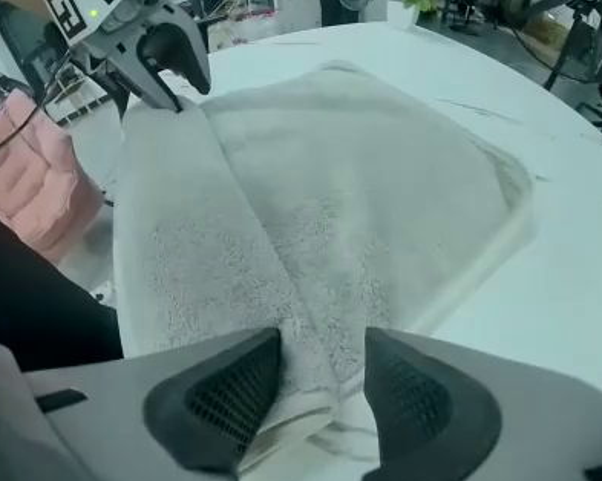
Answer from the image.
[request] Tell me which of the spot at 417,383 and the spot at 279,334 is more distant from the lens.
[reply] The spot at 279,334
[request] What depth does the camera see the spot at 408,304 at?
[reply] 127 mm
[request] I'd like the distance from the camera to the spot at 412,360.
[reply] 74 mm
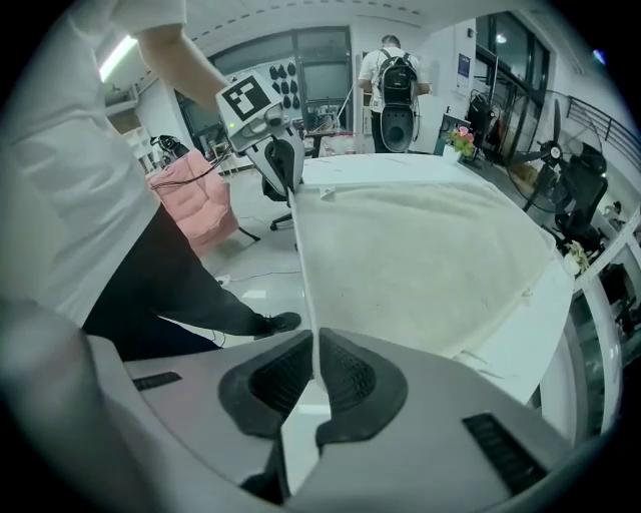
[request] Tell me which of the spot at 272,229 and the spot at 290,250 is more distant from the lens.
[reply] The spot at 272,229
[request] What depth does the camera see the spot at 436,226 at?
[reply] 216 mm
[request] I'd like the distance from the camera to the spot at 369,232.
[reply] 198 mm
